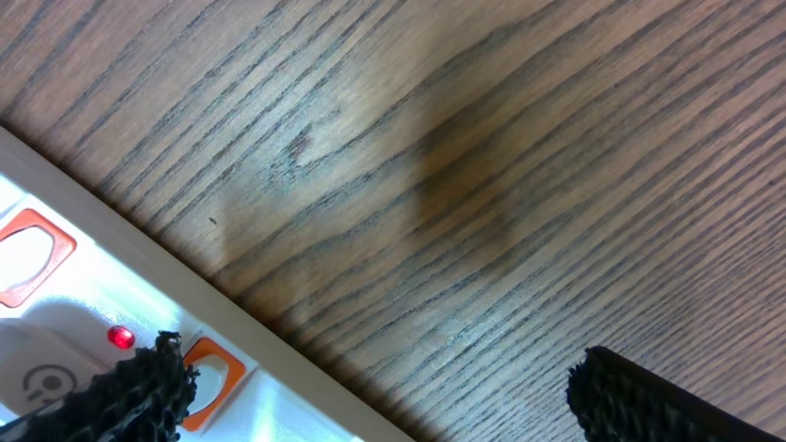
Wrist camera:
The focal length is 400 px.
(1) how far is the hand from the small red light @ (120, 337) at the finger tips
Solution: About 69 mm.
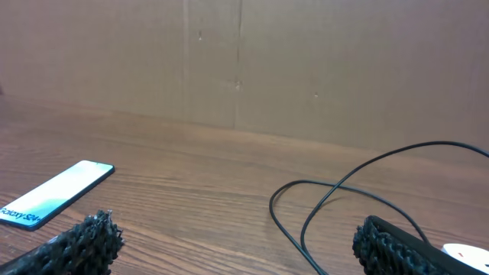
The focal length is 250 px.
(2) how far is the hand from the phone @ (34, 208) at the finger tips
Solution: About 395 mm.
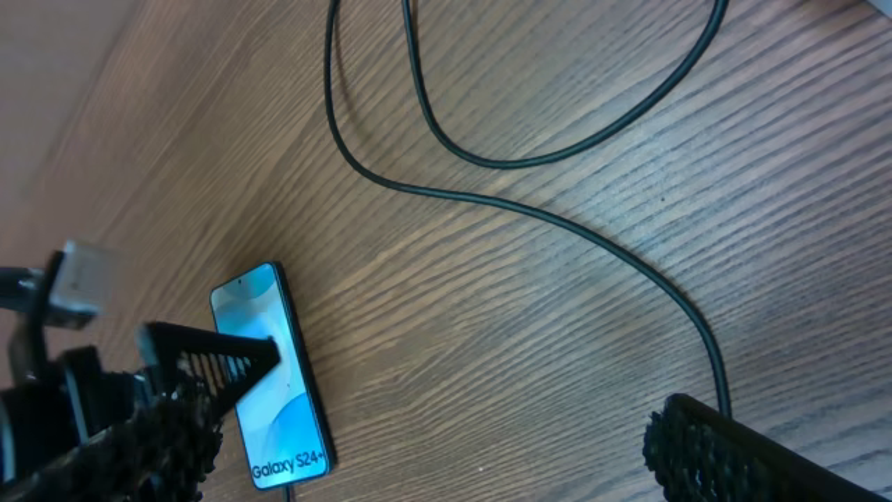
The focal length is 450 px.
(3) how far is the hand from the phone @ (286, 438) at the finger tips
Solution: About 272 mm.
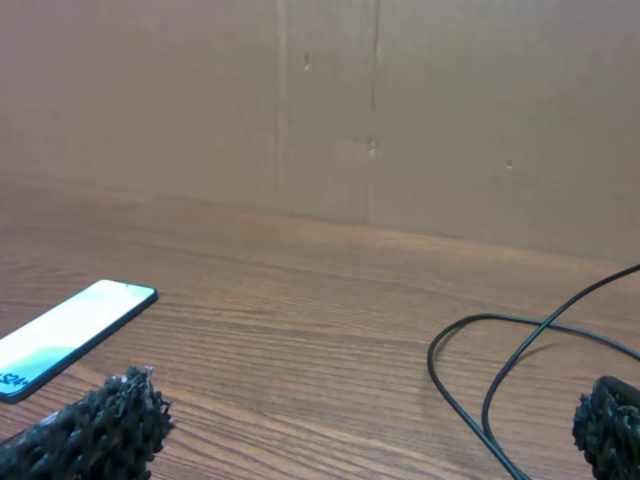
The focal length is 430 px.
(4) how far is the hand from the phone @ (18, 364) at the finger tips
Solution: About 395 mm.
